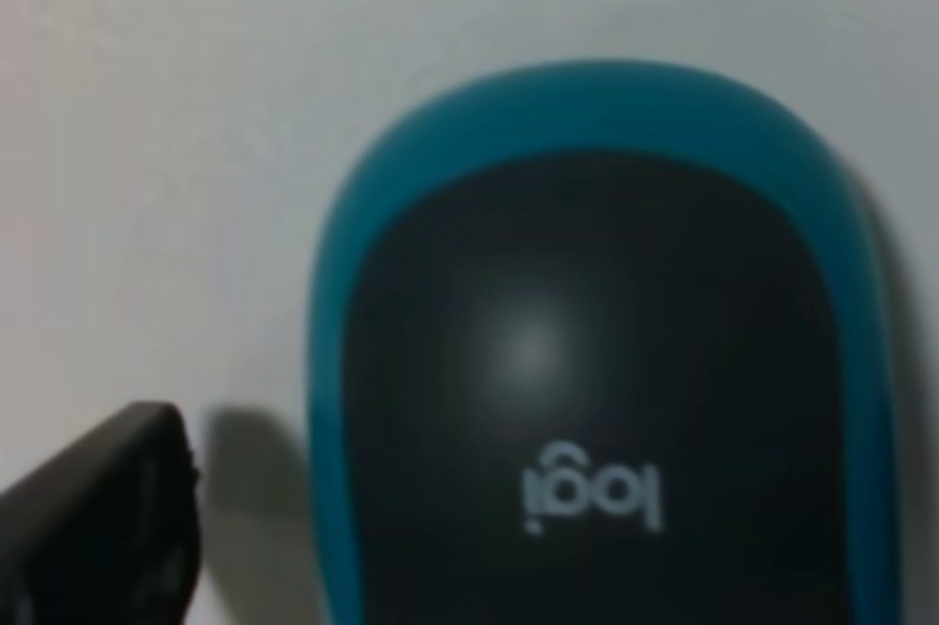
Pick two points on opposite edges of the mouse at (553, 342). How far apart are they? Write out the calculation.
Real size ≈ 4.9 cm
Edge pixels: (310, 342), (888, 342)
Apparent size = 888 - 310 = 578 px
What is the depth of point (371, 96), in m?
0.129
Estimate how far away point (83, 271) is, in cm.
13.3
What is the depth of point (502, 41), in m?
0.128
